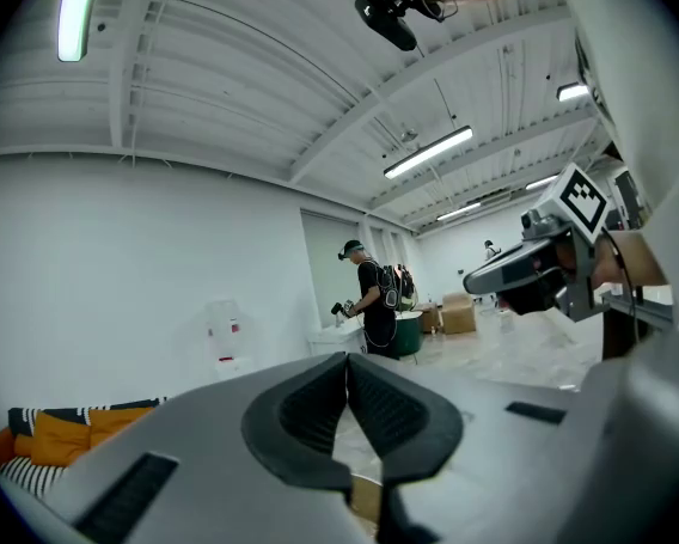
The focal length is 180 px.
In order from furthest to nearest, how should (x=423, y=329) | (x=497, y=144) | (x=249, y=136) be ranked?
(x=423, y=329)
(x=497, y=144)
(x=249, y=136)

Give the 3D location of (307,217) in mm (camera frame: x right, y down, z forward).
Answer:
(-519, -892, 2826)

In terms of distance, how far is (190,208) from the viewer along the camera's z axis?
1.46m

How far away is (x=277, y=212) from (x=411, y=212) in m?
3.88

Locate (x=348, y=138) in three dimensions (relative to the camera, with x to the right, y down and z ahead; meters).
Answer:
(0.097, -1.637, 1.880)

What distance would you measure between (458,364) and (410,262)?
10.592ft

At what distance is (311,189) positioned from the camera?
2.51 m

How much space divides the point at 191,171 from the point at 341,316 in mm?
2653

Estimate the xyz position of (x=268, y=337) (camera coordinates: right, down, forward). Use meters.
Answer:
(-0.743, 0.689, 1.773)

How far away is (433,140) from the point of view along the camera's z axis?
203.8 centimetres

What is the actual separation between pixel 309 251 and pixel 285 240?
1.686 ft

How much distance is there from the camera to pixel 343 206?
337.3 cm

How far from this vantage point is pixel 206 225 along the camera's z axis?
155.6cm

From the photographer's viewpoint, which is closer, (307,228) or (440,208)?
(307,228)

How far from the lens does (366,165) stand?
2487 mm

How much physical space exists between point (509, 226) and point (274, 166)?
20.108 feet

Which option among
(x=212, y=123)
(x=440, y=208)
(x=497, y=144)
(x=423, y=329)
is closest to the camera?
(x=212, y=123)

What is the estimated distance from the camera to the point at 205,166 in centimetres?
161.3

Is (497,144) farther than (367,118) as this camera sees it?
Yes

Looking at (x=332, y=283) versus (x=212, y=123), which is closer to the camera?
(x=212, y=123)

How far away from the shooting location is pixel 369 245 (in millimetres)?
3755

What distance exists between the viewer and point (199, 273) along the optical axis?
1438 mm

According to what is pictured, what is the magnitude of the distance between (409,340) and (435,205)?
3647 millimetres
